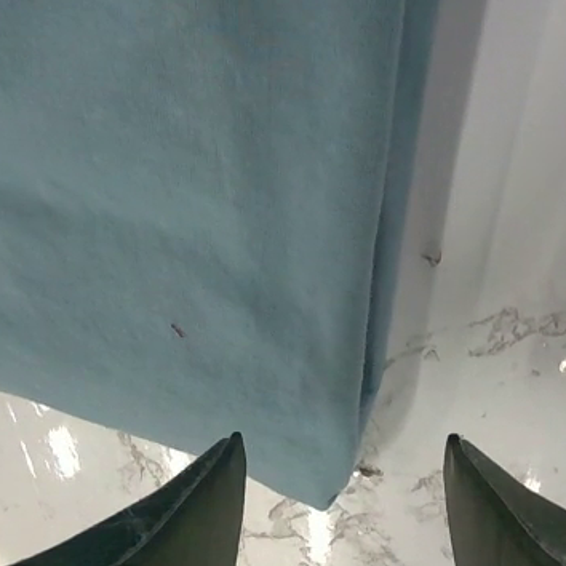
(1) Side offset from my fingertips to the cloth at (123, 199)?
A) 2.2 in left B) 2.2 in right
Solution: A
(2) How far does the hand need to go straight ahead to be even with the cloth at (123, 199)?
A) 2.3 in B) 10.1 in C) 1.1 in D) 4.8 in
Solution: A
